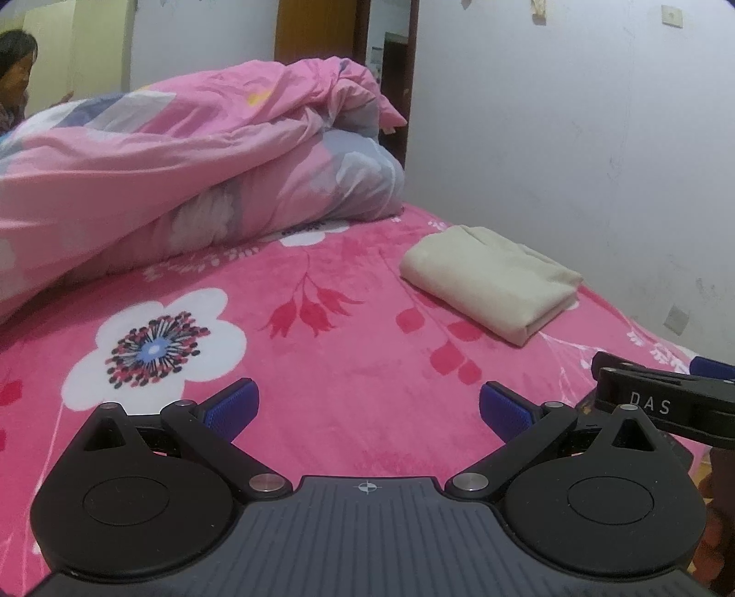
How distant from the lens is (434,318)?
472mm

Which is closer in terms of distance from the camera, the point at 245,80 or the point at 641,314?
the point at 245,80

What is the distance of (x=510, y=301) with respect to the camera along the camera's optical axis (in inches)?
16.71

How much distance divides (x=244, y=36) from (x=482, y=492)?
104.36 inches

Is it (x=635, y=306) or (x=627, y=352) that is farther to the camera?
(x=635, y=306)

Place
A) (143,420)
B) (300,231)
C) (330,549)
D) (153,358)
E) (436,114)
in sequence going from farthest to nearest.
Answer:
(436,114), (300,231), (153,358), (143,420), (330,549)

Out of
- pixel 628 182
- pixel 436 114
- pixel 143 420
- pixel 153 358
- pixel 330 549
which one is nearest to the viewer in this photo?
pixel 330 549

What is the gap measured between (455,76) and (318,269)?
59.93 inches

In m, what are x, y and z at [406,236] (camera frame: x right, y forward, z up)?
(0.079, 0.709, 0.141)

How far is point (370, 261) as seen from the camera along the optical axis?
1.988ft

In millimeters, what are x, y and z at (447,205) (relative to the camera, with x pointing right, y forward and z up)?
(423, 1763, 527)

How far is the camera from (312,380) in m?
0.354

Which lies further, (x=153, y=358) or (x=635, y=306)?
(x=635, y=306)

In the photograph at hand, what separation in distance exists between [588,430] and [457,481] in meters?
0.048

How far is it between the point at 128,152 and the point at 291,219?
35.8cm

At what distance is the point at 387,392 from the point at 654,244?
1.166 metres

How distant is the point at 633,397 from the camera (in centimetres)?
13.0

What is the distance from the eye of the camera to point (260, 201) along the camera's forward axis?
0.590 metres

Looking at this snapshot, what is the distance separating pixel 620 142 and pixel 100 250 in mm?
1496

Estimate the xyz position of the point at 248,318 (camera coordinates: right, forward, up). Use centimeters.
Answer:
(-15.8, 43.6, -2.0)

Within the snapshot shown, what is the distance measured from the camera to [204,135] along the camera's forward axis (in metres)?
0.417

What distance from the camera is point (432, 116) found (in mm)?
1686

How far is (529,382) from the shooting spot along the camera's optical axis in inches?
14.07
